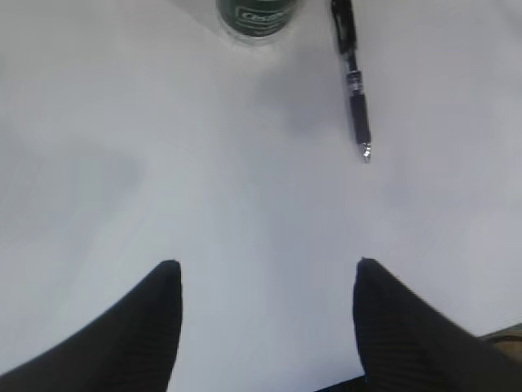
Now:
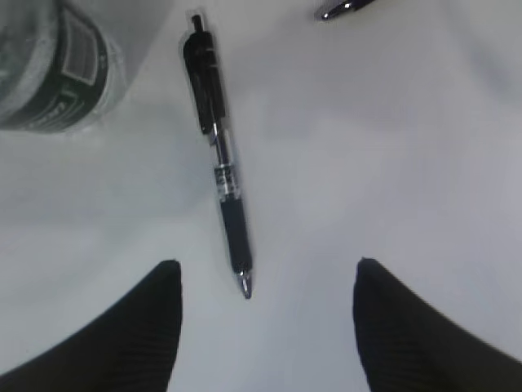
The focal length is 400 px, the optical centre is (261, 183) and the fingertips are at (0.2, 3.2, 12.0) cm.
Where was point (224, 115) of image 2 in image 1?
[355, 40]
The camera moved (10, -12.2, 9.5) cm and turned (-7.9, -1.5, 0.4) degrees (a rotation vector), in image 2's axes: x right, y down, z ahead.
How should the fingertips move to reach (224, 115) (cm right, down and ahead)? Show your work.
Match in image 1: (355, 40)
Lens distortion: small
Without the rotation = (355, 40) rotated by (7.9, 1.5, -0.4) degrees = (371, -28)
Shift in x = 371 - 224 = 147 px
Pixels from centre = 371 - 261 = 110 px
Depth = (focal length · move right - pixels from centre · move ahead) / shift = (400 · 10 - 110 · 9.5) / 147 = (4000 - 1045) / 147 = 2955 / 147 = 20.1 cm
Right of the camera = (x - centre x) · depth / focal length = (224 - 261) · 20.1 / 400 = -1.9 cm
Down from the camera = (y - centre y) · depth / focal length = (115 - 183) · 20.1 / 400 = -3.4 cm
Offset = (right, down, depth) - fingertips = (-1.9, -3.4, 20.1) - (0.2, 3.2, 12.0) = (-2.1, -6.6, 8.1) cm
Is that point where the fingertips would close? no
